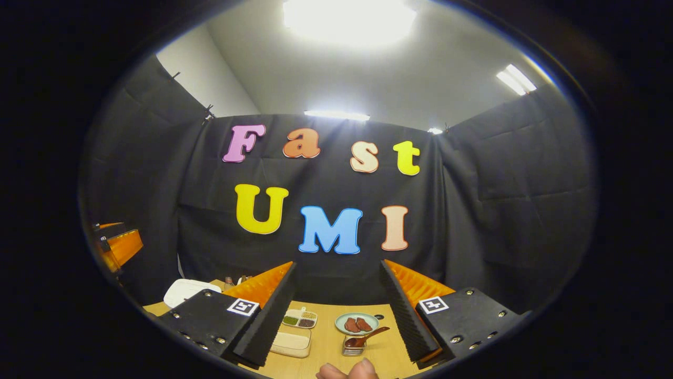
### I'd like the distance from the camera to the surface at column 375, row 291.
81.8 cm

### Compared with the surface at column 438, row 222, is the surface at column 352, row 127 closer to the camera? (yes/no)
no

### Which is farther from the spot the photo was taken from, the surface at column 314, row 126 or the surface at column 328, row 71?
the surface at column 328, row 71

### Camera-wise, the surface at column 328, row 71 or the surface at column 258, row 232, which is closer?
the surface at column 258, row 232

